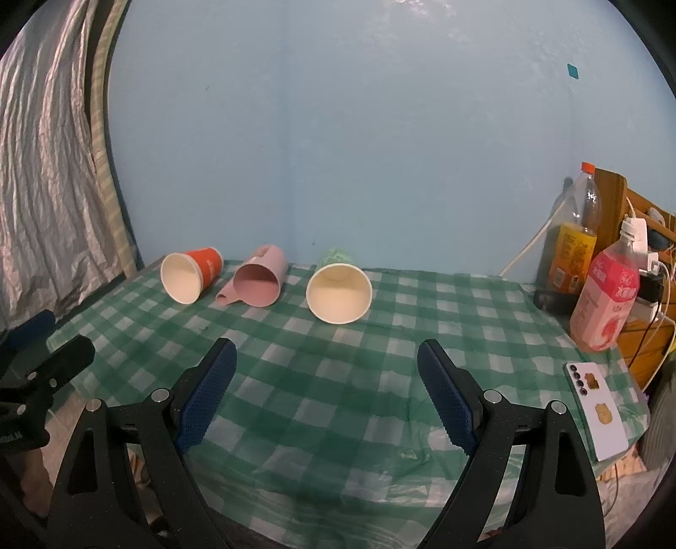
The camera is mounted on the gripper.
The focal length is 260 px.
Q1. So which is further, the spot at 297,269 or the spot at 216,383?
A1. the spot at 297,269

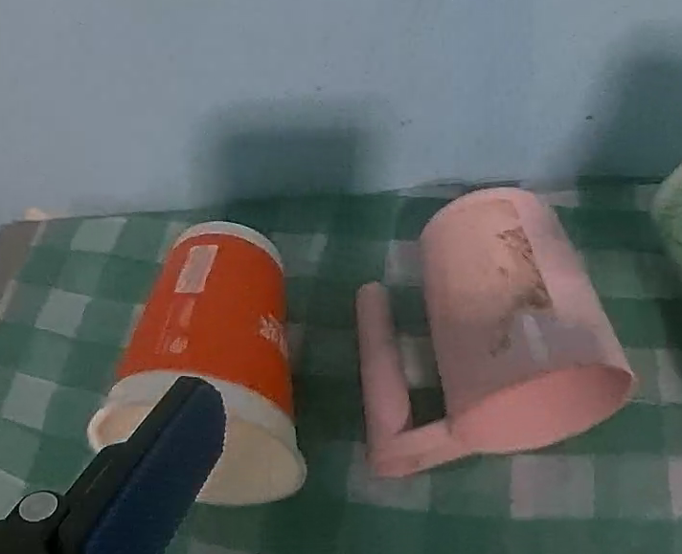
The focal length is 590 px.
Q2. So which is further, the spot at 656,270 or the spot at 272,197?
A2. the spot at 272,197

